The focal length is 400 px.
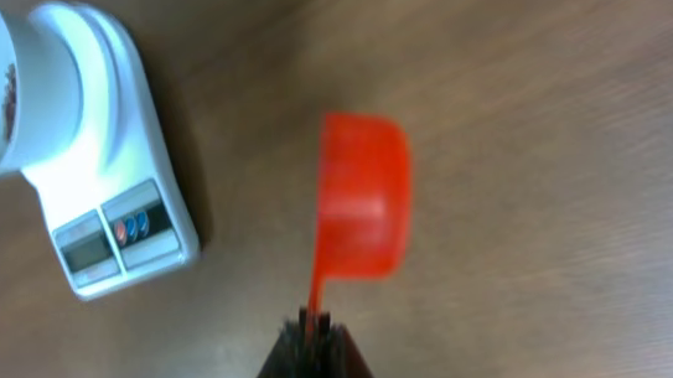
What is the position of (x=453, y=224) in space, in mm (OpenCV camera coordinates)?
(64, 20, 222)

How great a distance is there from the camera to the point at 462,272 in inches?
8.71

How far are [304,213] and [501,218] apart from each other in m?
0.118

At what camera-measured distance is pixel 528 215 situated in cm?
20.6

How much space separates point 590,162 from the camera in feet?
0.635

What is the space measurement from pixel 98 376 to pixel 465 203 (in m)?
0.371

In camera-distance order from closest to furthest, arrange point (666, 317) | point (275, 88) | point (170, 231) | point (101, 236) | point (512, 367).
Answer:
point (666, 317), point (512, 367), point (275, 88), point (170, 231), point (101, 236)

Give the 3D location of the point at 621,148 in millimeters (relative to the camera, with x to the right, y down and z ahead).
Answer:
(131, -19, 188)

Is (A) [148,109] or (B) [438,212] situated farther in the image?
(A) [148,109]

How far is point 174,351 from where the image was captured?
321 millimetres

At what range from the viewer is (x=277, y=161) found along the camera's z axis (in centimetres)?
26.7

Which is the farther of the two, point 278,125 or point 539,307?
point 278,125

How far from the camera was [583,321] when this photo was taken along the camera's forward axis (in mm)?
198

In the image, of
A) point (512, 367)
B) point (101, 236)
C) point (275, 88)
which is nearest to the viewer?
point (512, 367)

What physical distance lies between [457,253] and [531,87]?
0.304 ft

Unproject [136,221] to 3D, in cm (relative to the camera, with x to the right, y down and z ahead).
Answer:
(-15.3, 2.5, 30.3)

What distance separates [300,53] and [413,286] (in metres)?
0.158

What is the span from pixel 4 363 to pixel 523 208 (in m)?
0.564

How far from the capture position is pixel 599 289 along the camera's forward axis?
7.68 inches

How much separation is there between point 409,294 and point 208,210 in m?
0.157

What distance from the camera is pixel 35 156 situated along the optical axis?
27.6cm

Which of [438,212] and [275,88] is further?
[275,88]

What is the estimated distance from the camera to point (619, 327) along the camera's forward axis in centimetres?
19.2
